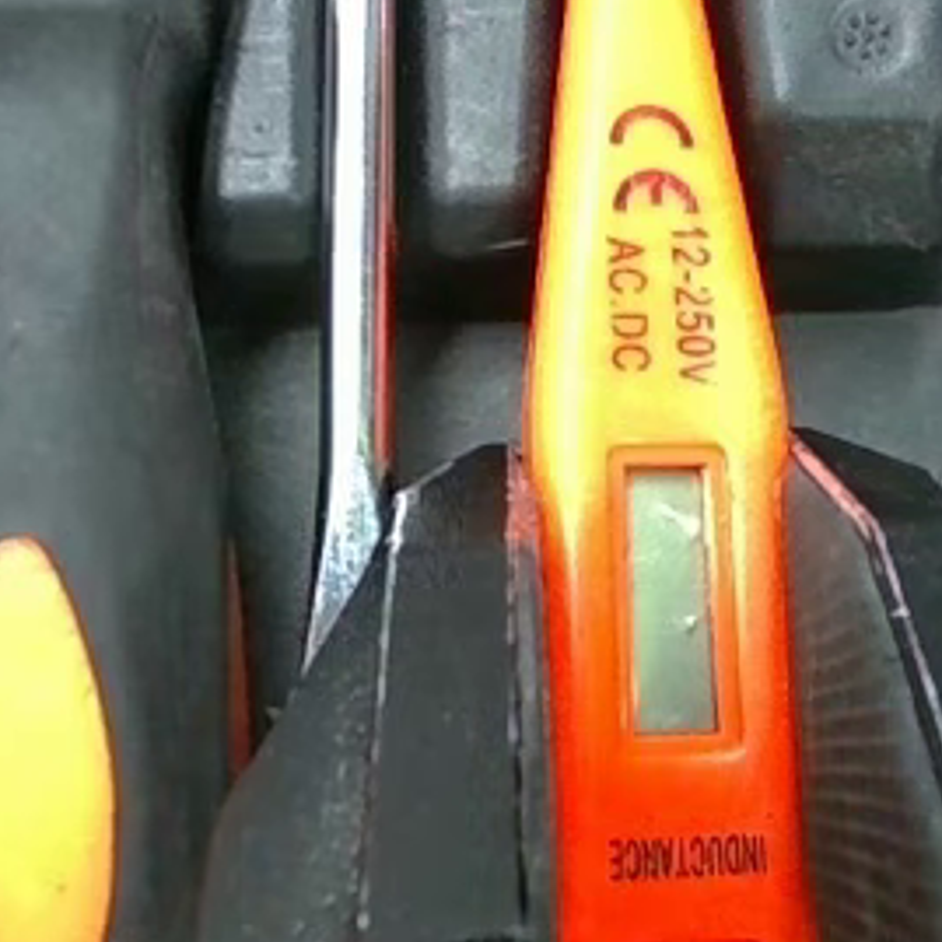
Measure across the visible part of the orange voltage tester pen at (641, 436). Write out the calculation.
Actual span ≈ 1.8 cm
Edges: (522, 442), (788, 429)
Span in the image = √((788 - 522)² + (442 - 429)²) = 266 px
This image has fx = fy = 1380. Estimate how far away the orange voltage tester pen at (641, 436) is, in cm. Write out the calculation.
Depth = focal length · actual span / span in the image = 1380 · 1.8 / 266 = 9.3 cm
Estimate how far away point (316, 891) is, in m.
0.06
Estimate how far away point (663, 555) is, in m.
0.09
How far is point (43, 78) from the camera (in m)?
0.10
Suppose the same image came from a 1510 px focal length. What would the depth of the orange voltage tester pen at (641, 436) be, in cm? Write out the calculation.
Depth = focal length · actual span / span in the image = 1510 · 1.8 / 266 = 10.2 cm
